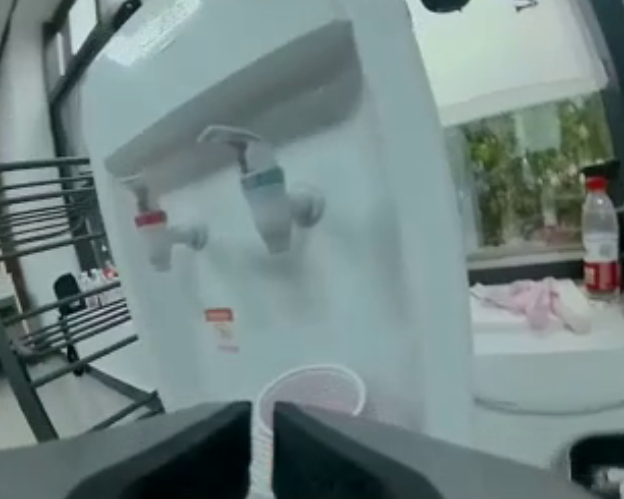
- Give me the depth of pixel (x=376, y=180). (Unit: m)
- 0.176 m, roughly.
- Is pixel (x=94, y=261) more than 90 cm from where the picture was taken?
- yes
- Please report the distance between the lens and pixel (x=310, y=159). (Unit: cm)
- It's roughly 19.5 cm from the lens.
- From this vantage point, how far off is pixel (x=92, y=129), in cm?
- It's 24.0 cm away.
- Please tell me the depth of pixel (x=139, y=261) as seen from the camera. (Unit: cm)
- Maybe 26.5 cm.
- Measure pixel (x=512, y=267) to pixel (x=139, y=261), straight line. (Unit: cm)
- Somewhere around 71.8 cm.
